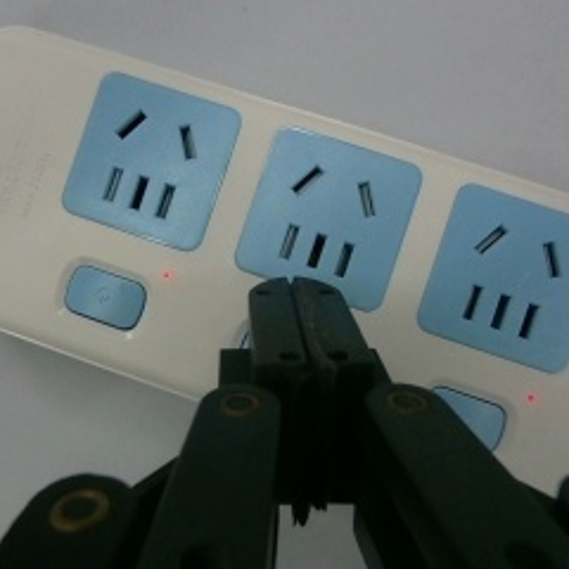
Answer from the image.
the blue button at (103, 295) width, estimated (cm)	1
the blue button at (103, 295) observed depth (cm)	12
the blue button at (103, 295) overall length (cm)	2
